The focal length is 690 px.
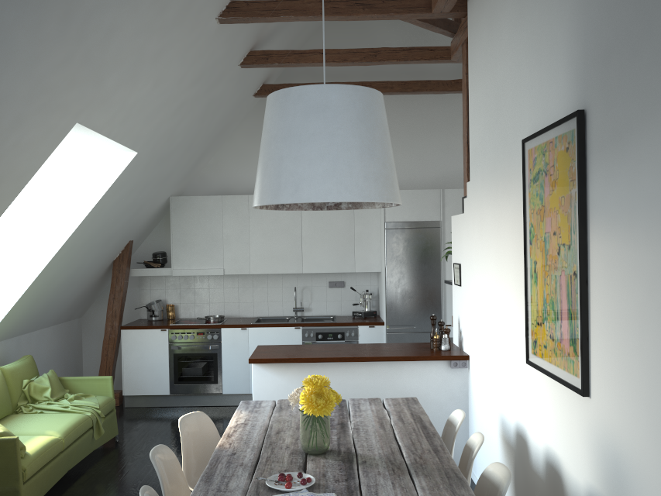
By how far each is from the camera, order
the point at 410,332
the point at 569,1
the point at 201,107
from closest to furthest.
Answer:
1. the point at 569,1
2. the point at 201,107
3. the point at 410,332

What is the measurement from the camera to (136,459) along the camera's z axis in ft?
18.7

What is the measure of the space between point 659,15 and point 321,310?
6.35m

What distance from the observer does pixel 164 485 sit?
3.22 meters

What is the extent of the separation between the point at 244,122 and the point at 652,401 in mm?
6657

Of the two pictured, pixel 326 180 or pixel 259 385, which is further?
pixel 259 385

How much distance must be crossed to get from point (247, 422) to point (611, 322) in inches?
81.6

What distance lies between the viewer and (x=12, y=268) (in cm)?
580

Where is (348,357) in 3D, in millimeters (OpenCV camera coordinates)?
(135, 835, 5221)

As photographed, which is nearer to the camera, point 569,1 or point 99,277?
point 569,1

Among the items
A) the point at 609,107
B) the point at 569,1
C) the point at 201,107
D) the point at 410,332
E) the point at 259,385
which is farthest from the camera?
the point at 410,332

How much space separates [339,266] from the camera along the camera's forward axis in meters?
7.83

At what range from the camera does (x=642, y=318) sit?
2374 mm

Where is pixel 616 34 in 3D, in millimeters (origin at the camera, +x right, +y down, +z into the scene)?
(1046, -781, 2557)

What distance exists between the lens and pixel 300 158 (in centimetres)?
291

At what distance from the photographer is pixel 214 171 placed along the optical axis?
828 centimetres

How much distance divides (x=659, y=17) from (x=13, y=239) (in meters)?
5.22

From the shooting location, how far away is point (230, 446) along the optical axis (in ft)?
11.1

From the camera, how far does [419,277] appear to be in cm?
752

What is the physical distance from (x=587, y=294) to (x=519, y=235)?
40.4 inches

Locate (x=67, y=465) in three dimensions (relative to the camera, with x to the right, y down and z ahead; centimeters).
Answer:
(-199, 165, 514)

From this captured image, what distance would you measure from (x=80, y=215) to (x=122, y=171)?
1.70ft

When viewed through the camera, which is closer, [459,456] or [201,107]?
[459,456]
